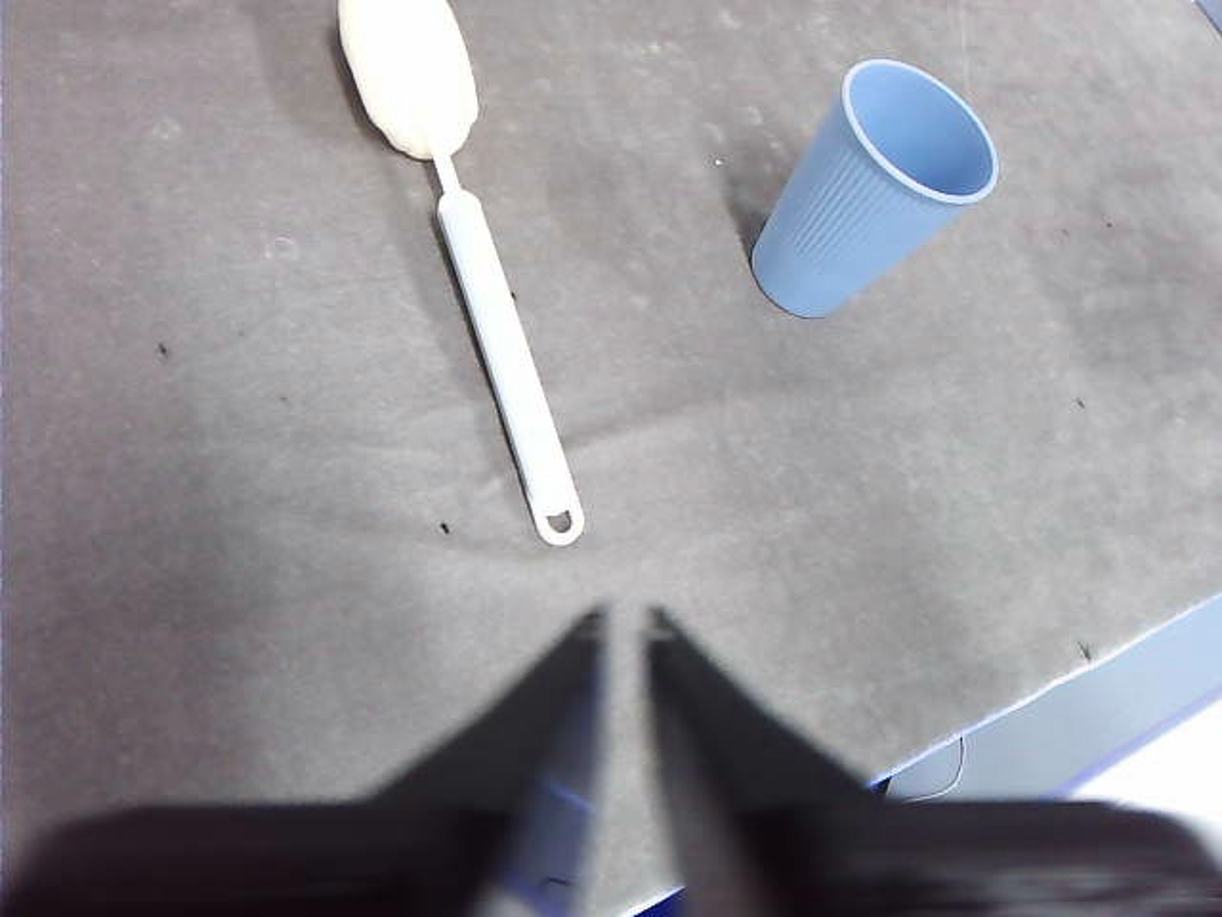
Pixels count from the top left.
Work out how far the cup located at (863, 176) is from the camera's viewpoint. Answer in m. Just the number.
0.374
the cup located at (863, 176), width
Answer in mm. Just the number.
70
